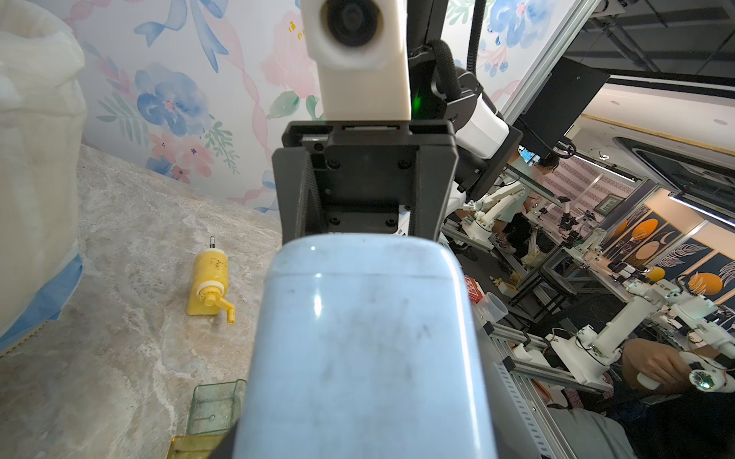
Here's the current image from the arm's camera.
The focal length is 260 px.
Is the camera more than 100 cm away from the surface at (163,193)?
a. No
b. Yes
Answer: a
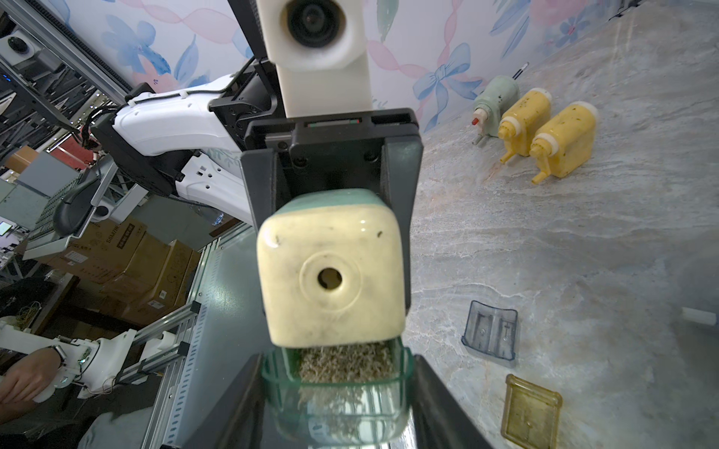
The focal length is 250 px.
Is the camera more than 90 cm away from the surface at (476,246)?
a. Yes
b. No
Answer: b
